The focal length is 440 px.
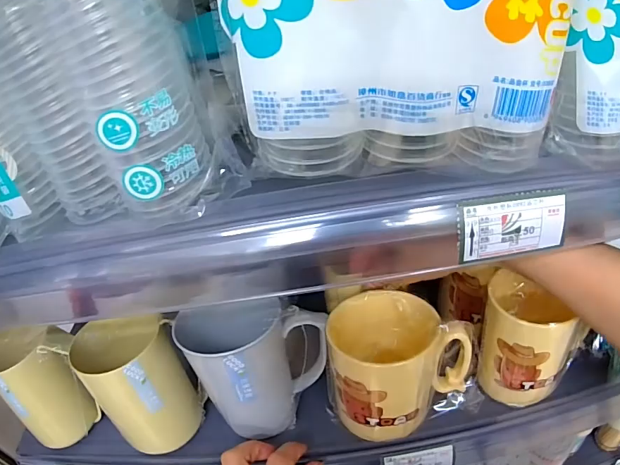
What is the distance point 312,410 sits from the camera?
0.355 m

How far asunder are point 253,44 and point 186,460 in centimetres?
33.8

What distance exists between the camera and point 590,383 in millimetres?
317

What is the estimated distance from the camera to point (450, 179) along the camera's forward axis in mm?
202

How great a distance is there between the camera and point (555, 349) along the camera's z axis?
28.5 cm

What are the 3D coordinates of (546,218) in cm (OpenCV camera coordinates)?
(12.1, -0.8, 19.9)

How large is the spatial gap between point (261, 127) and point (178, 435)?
0.284m

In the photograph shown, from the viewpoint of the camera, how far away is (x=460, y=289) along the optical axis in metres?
0.376

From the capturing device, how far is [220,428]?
358mm

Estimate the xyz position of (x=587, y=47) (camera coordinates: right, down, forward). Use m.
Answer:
(0.134, -0.093, 0.167)

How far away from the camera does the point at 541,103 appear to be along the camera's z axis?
0.173 m

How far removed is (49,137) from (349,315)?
25.0 cm

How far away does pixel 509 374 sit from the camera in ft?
1.000

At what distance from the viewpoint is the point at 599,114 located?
180 millimetres

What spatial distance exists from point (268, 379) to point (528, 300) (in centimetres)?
22.5

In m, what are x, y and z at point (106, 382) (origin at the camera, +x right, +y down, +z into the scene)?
(-0.157, 0.113, 0.292)
